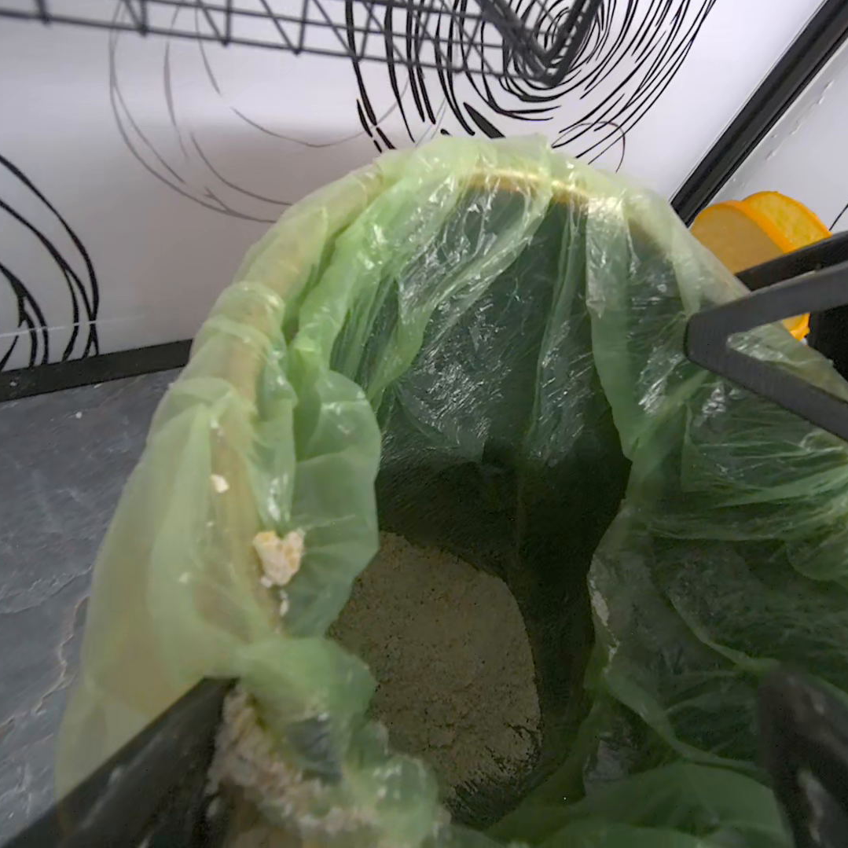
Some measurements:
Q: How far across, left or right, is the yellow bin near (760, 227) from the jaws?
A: 17.0 centimeters right
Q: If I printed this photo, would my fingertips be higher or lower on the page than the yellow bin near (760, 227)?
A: Lower
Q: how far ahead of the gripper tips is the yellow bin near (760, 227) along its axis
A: About 28.8 centimeters
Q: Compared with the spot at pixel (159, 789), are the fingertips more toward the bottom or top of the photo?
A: Top
